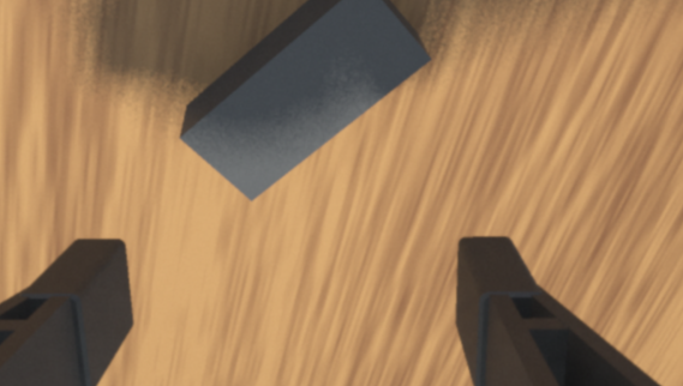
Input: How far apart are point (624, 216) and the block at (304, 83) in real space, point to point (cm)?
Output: Approx. 16.6 centimeters.
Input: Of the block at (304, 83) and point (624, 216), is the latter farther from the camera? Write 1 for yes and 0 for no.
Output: 1
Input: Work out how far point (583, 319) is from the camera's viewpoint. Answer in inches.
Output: Approx. 13.6 inches.
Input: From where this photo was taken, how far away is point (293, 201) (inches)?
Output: Approx. 11.5 inches.
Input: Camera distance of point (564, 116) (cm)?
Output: Approx. 28.3 centimeters.
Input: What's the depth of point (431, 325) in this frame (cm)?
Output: Approx. 33.8 centimeters.
